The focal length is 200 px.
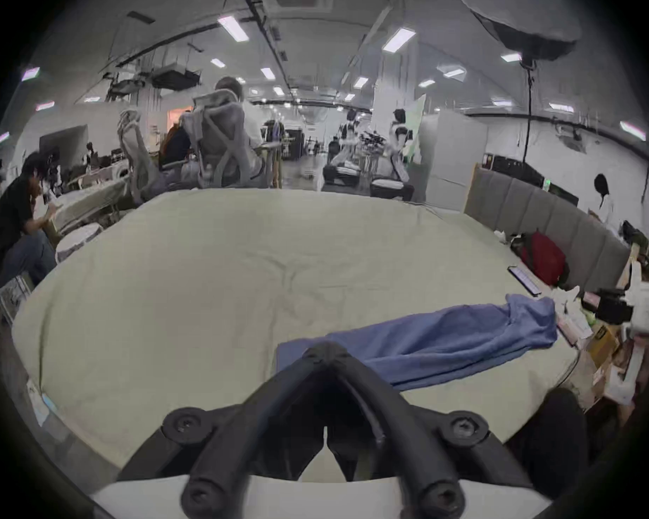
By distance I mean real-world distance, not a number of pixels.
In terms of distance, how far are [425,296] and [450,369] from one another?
0.593ft

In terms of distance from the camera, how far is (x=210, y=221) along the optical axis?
0.59 m

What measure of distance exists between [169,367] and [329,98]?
808.0cm

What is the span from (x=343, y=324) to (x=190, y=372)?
0.758ft

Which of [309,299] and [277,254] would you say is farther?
[277,254]

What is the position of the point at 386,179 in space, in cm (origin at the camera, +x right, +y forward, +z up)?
(100.6, 299.5, 130.2)

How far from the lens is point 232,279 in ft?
1.18

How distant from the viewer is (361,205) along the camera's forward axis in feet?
2.97

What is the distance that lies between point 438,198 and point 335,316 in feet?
11.36

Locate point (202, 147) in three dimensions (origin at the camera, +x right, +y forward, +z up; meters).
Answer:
(-0.786, 1.002, 0.722)

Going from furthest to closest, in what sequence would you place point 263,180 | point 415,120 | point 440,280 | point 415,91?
1. point 415,91
2. point 415,120
3. point 263,180
4. point 440,280

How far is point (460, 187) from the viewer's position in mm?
2791

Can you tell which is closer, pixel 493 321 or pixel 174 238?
pixel 493 321

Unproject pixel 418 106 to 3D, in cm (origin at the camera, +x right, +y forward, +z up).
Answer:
(176.5, 277.1, 288.3)

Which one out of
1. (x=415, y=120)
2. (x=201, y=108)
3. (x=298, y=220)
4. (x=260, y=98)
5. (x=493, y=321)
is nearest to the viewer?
(x=493, y=321)

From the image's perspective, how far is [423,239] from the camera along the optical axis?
63.8 centimetres

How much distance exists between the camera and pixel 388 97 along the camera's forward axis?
170.66 inches

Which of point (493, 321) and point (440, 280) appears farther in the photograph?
point (440, 280)

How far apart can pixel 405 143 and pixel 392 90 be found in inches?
140.12

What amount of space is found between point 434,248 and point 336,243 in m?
0.33

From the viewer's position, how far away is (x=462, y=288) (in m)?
0.42

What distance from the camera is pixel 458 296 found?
385 millimetres

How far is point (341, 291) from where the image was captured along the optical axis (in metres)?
0.37
